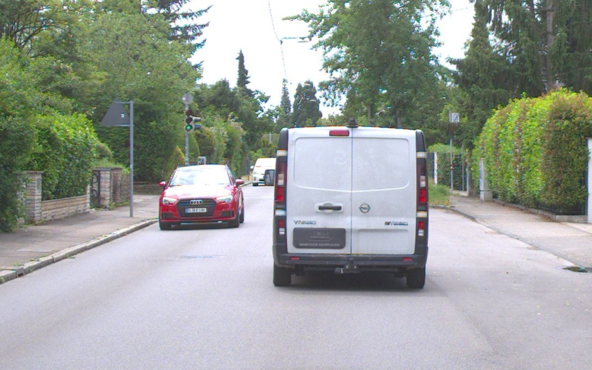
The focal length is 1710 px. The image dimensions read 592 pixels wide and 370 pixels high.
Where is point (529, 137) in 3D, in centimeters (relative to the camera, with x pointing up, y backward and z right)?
(132, -4699, 644)

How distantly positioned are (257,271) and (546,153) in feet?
72.5

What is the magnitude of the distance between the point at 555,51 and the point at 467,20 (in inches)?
204

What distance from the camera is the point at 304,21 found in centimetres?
6643

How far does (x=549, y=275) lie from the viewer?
82.0ft

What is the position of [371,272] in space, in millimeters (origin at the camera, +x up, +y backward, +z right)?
(-981, -19380, 852)

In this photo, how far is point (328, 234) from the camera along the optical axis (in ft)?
63.7

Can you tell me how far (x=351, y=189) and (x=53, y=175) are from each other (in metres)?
18.9

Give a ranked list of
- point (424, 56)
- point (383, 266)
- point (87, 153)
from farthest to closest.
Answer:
1. point (424, 56)
2. point (87, 153)
3. point (383, 266)

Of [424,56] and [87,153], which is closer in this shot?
[87,153]

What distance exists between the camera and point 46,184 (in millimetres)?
33318

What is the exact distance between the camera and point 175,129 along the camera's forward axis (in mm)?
67197

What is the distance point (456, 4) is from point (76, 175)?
23.0 metres

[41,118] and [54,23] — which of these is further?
[54,23]

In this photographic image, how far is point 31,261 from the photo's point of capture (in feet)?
84.3

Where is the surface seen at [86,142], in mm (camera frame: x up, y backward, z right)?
(968, -39077, -4765)

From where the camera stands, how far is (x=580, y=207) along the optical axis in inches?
1647

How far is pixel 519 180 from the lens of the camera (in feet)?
169

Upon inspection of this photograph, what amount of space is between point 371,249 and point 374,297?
64cm

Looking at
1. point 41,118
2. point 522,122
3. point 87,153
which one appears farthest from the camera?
point 522,122

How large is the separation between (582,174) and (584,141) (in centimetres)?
80

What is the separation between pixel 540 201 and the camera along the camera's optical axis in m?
46.9
